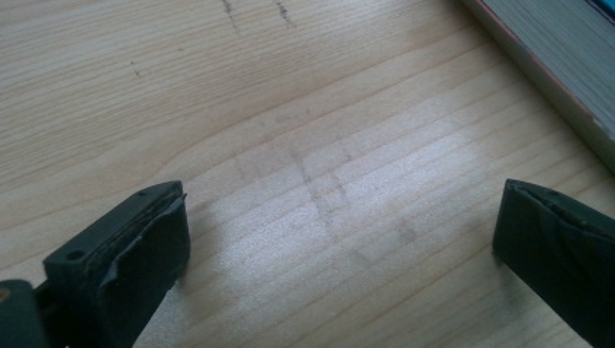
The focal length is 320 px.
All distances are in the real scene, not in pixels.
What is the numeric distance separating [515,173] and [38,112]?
0.172m

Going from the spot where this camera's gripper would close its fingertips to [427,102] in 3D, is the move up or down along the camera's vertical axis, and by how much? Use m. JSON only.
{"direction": "up", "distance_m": 0.034}

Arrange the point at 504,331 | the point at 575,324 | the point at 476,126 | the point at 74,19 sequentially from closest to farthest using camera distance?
the point at 575,324 < the point at 504,331 < the point at 476,126 < the point at 74,19

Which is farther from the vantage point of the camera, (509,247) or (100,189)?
(100,189)

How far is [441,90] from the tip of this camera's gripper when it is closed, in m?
0.056

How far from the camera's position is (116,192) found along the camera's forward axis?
4.13 inches

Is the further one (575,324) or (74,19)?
(74,19)

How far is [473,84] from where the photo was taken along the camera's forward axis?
0.387 feet

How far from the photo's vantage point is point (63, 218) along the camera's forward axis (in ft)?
0.335

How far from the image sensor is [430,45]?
12.5cm

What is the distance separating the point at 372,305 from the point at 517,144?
7.5 centimetres

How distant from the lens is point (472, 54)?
123 mm

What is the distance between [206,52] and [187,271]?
0.083 m

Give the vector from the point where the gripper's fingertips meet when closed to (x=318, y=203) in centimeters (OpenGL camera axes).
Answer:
(-0.6, -0.2, 1.1)

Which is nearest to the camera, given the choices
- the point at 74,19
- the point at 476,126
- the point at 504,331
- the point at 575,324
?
the point at 575,324

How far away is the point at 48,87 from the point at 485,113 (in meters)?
0.164

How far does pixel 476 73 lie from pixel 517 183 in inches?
2.33

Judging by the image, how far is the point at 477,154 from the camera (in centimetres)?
10.8

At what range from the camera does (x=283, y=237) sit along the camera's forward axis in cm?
9.9

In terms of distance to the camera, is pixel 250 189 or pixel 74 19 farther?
pixel 74 19

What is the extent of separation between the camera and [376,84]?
0.118 m

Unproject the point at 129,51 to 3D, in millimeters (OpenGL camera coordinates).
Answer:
(-72, 49, -125)

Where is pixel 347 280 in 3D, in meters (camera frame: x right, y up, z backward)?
(0.012, -0.032, -0.094)

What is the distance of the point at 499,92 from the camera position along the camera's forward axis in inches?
4.60

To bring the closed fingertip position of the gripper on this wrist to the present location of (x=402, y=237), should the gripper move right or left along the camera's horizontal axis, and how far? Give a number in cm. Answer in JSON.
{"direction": "right", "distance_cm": 2.0}

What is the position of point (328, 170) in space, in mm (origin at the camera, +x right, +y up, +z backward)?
(7, 1, -106)

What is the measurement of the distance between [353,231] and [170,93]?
84 mm
